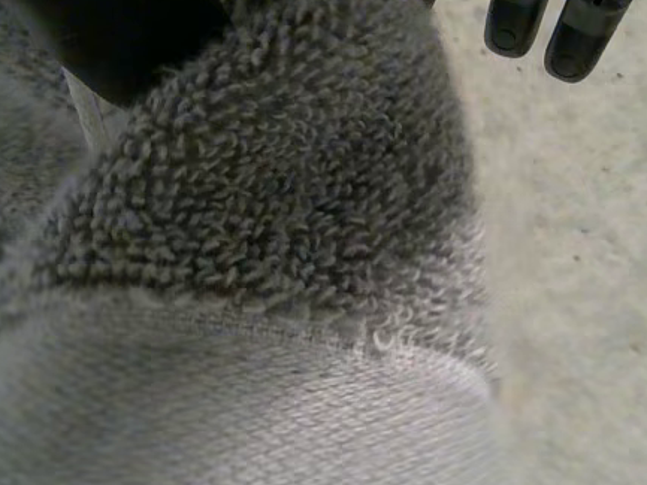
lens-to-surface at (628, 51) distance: 0.54 m
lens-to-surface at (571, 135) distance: 0.56 m
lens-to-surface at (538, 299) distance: 0.58 m
